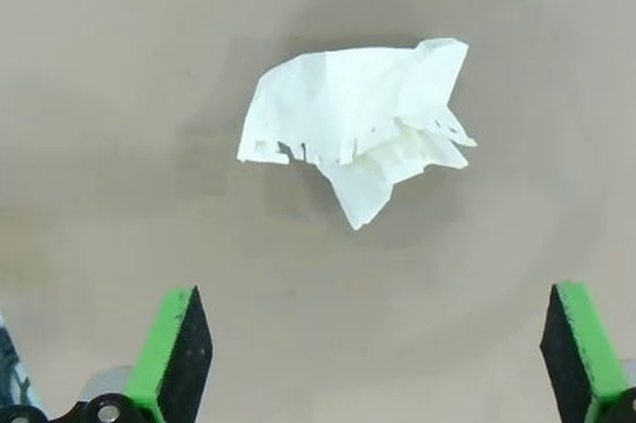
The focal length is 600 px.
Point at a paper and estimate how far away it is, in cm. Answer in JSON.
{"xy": [362, 115], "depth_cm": 20.1}
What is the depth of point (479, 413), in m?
0.285
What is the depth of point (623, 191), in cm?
25.8
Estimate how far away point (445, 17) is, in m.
0.233
